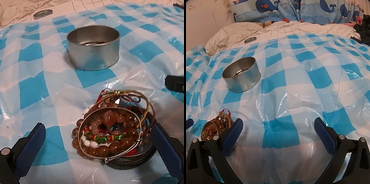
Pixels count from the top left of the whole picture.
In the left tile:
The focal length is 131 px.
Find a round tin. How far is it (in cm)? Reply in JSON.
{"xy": [93, 47], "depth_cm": 19.4}
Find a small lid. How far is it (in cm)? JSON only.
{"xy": [43, 13], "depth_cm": 55.0}
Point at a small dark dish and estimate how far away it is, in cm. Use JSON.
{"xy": [130, 162], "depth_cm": 10.6}
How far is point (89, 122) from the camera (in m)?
0.142
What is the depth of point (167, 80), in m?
0.141
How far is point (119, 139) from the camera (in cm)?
12.3
